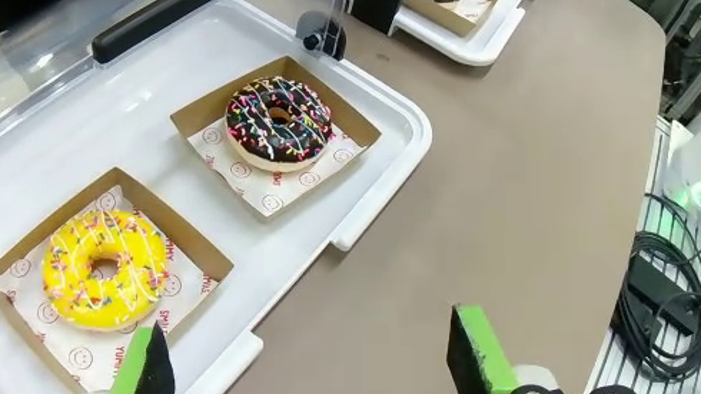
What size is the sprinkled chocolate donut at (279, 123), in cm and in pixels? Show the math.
Physical size: about 9.0 cm
Opposite edges: (247, 85), (310, 163)
Size in the image = sqrt((310 - 247)^2 + (163 - 85)^2) = 100 px
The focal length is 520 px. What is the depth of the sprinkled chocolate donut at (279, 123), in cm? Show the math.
Depth = focal length * physical size / size in the image = 520 * 9.0 / 100 = 46.8 cm
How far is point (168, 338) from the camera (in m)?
0.345
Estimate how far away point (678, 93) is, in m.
1.952
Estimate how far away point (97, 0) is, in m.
0.288
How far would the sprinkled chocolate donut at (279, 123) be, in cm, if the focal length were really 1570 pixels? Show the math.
Depth = focal length * physical size / size in the image = 1570 * 9.0 / 100 = 141.3 cm
